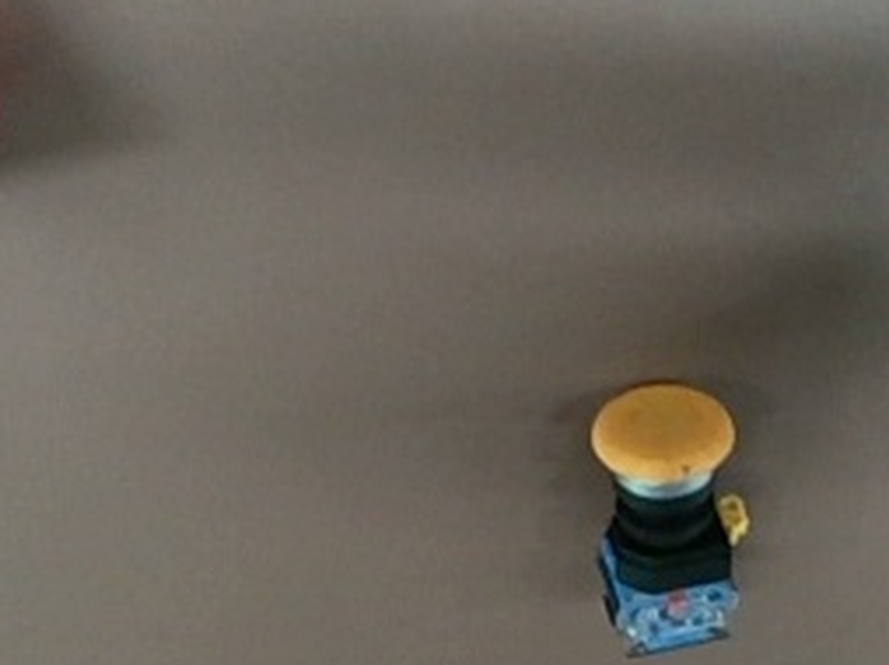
Q1. Would the round cap at <663, 435> be too wide to fit between fingers spread 0.019 metres apart? (yes/no)
A1. Yes

Q2. Right or left? Which way must the round cap at <663, 435> be moved for it to appear horizontally centred in the photo?
A2. Left

